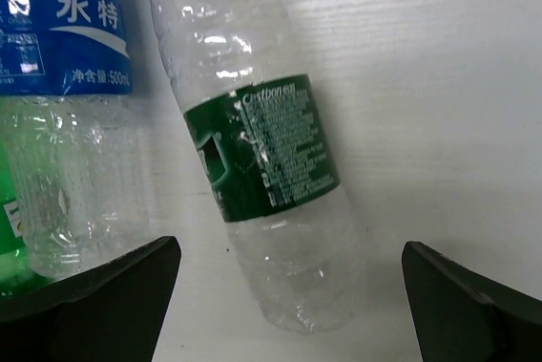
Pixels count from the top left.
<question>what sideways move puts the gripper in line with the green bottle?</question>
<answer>7.6in to the left</answer>
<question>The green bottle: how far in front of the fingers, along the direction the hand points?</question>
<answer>approximately 1.6in</answer>
